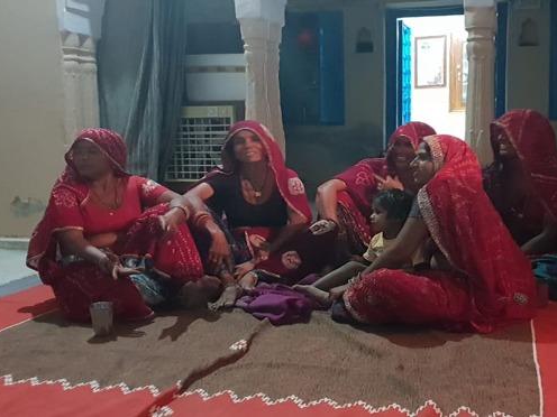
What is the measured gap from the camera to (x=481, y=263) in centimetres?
294

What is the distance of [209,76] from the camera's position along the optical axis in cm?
595

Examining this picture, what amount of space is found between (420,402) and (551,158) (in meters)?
1.97

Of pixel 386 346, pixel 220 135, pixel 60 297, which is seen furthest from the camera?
pixel 220 135

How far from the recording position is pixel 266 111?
5.22m

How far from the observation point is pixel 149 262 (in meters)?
3.53

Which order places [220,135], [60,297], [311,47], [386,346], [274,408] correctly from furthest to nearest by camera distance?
[311,47] > [220,135] > [60,297] > [386,346] > [274,408]

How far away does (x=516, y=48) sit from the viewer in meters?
7.22

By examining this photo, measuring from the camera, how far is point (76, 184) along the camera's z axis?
351 cm

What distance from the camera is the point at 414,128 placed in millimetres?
4046

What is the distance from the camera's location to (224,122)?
232 inches

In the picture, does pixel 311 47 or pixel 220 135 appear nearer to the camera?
pixel 220 135

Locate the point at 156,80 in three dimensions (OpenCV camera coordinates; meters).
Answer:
(-0.94, -1.00, 5.63)

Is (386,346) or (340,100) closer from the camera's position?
(386,346)

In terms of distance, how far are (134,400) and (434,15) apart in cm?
647

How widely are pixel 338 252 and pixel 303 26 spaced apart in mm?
4638

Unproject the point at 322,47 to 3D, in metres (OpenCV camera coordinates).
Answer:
(0.49, -1.78, 7.87)

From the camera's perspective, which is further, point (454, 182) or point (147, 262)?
point (147, 262)

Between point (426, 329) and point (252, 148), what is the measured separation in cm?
142

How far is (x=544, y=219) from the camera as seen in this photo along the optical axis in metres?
3.75

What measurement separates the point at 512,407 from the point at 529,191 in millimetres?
1794

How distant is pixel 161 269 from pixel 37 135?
2785mm

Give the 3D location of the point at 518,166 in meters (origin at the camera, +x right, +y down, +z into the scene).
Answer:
(1.29, -0.23, 3.80)
